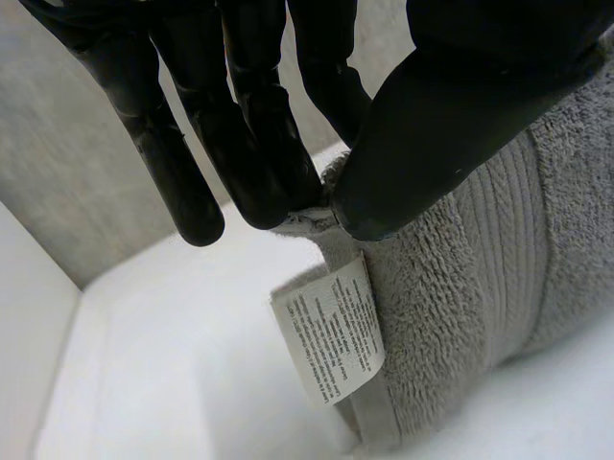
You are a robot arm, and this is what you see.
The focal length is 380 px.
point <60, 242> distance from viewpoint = 25.5 inches.
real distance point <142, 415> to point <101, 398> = 3.1 inches.
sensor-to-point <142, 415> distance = 13.5 inches.
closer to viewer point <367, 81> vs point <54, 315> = Point <54, 315>.
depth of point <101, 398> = 15.2 inches.
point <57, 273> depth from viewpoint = 24.5 inches.
